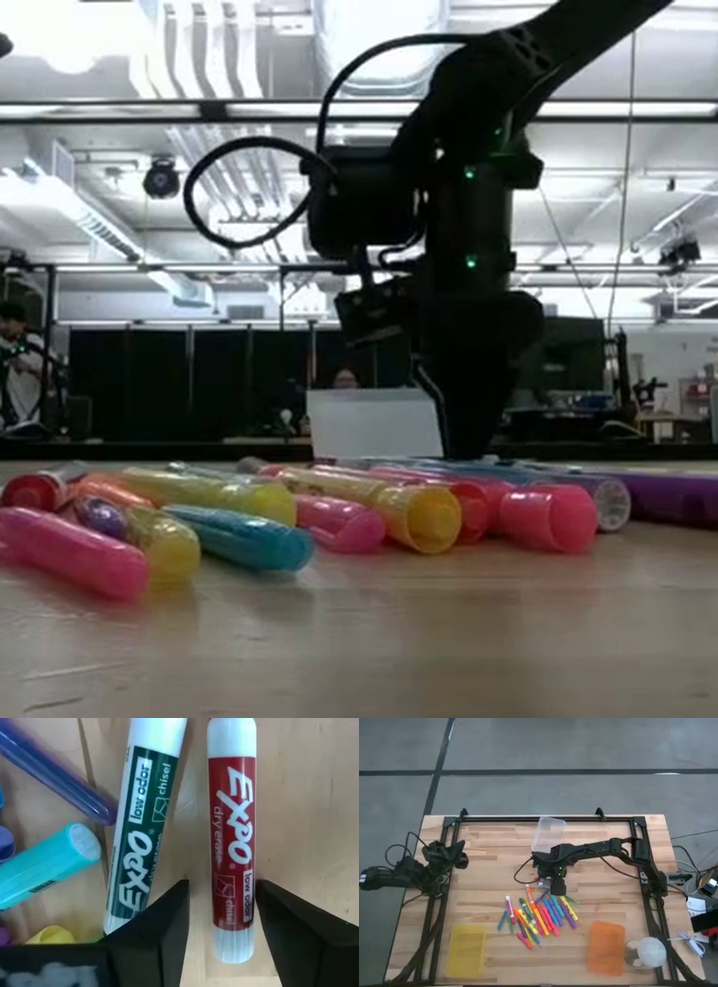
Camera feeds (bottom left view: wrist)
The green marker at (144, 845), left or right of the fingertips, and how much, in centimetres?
left by 3.3 cm
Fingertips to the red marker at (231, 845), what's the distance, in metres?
0.031 m
